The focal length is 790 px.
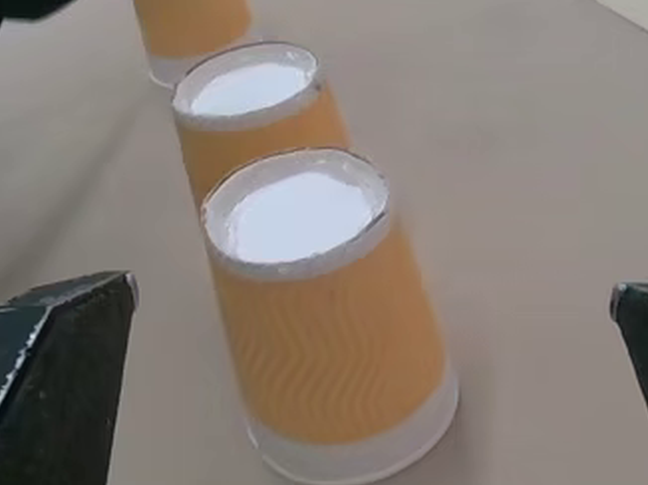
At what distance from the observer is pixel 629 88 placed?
36.9cm

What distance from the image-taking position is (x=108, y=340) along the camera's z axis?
0.091 meters

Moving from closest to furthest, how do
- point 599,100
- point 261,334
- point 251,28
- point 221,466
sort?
point 261,334
point 221,466
point 599,100
point 251,28

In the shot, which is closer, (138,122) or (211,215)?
(211,215)

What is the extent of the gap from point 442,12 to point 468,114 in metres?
0.117

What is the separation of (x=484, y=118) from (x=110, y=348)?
307 millimetres

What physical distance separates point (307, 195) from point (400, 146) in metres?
0.164

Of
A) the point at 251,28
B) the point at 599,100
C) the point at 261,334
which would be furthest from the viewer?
the point at 251,28

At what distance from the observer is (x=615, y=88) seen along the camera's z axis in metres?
0.371

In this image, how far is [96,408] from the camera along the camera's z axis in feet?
0.278

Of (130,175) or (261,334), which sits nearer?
(261,334)

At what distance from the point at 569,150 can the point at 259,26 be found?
237 mm

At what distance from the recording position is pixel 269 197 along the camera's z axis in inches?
8.52

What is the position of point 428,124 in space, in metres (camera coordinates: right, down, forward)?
(0.050, -0.057, 0.378)

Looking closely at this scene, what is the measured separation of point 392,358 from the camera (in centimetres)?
21.5

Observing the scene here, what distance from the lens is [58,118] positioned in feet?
1.505

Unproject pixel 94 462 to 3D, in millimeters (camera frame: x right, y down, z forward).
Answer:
(-24, 23, 83)

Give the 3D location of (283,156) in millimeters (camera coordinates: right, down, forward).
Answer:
(-12, -25, 231)

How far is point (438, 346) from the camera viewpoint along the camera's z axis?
23.5 cm

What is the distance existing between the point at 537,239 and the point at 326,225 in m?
0.130

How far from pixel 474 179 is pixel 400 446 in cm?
14.3

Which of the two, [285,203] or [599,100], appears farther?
[599,100]

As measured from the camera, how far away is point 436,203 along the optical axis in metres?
0.330
